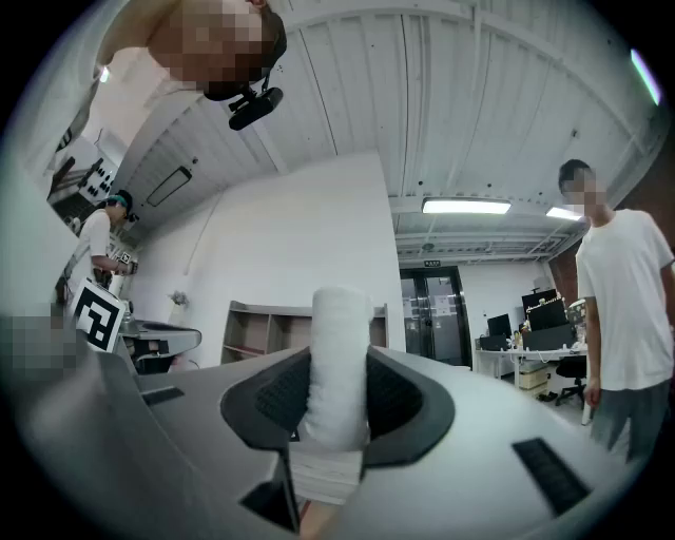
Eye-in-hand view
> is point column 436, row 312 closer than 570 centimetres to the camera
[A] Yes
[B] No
[A] Yes
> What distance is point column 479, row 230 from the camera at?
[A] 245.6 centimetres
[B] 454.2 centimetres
[A] 245.6 centimetres
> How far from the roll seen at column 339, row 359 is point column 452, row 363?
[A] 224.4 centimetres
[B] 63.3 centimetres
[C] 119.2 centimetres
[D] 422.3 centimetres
[D] 422.3 centimetres
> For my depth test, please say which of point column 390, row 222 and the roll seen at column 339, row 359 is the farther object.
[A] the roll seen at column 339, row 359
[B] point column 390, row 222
[B] point column 390, row 222
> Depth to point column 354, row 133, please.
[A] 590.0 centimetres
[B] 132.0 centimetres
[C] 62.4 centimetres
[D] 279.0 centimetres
[B] 132.0 centimetres
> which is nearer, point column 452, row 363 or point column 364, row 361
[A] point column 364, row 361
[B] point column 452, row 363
[A] point column 364, row 361
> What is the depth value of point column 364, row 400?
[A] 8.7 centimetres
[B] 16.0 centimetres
[A] 8.7 centimetres
